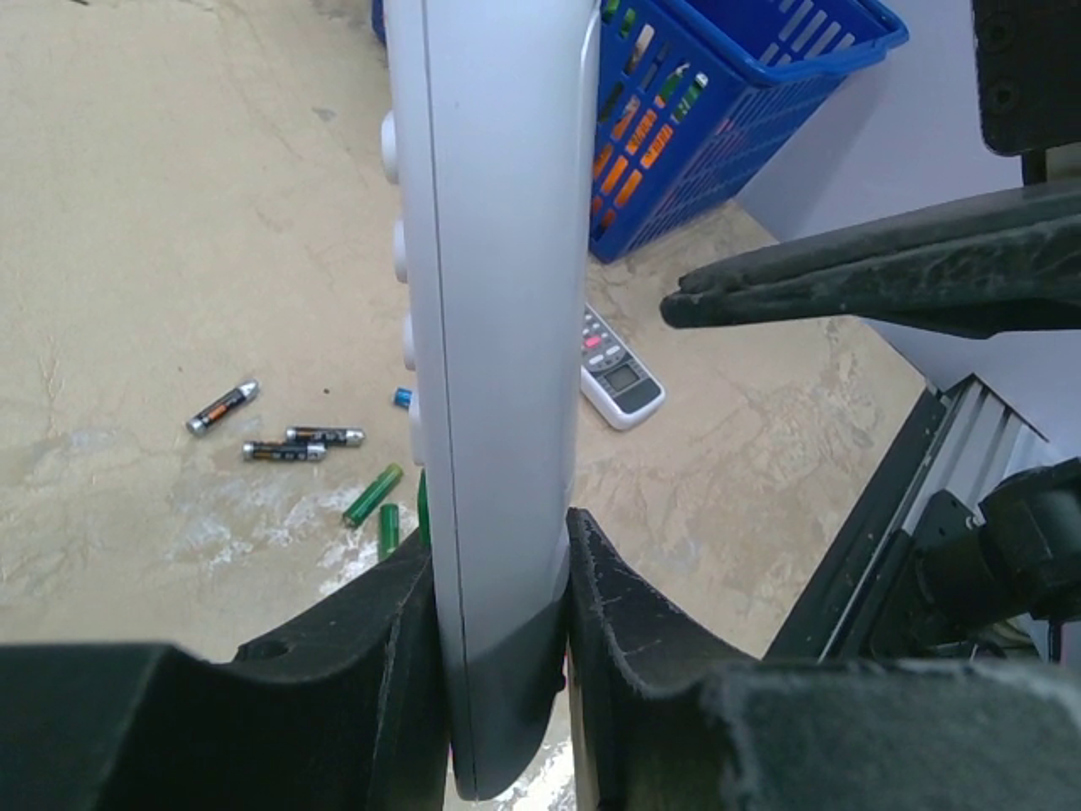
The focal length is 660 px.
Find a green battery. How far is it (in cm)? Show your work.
Position in the image: (362, 507)
Endpoints: (347, 524), (399, 467)
Size in the image = √((399 - 347)² + (524 - 467)²) = 77 px
Real size ≈ 4.5 cm
Depth = focal length · real size / size in the image = 660 · 4.5 / 77 = 38.6 cm
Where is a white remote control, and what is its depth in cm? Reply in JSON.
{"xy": [620, 387], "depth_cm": 47.2}
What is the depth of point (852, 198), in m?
0.668
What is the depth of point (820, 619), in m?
0.451
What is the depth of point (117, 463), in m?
0.334
